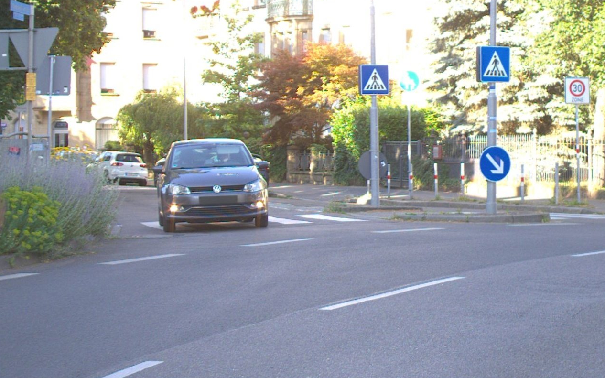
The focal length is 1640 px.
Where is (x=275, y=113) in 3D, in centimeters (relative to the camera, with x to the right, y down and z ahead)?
(-124, -335, 7334)

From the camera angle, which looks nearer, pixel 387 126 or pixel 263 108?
pixel 387 126

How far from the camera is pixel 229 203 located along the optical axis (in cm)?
2535

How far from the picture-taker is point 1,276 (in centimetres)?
1644

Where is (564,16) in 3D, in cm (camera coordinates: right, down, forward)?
(734, -481, 4569)

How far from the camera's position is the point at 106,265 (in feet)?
58.7

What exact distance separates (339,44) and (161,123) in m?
15.7

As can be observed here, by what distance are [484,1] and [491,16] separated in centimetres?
105

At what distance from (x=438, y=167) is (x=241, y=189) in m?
25.1

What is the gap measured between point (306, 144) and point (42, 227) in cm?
4546

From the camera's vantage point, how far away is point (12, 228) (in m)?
17.9

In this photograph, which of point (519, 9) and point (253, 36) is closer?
point (519, 9)

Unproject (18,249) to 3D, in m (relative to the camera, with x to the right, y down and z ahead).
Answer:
(-3.21, 0.68, 18.58)

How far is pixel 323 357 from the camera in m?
10.4

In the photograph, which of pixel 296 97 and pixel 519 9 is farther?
pixel 296 97

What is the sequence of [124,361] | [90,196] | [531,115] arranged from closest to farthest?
[124,361]
[90,196]
[531,115]

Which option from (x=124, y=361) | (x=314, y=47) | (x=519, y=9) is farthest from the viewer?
(x=314, y=47)

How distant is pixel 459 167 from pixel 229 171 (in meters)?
23.9

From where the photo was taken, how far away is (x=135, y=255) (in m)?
19.2

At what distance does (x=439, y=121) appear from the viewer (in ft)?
179

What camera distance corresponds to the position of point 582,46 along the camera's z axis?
130ft

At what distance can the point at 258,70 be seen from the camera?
72735 mm

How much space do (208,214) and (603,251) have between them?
8.18 metres
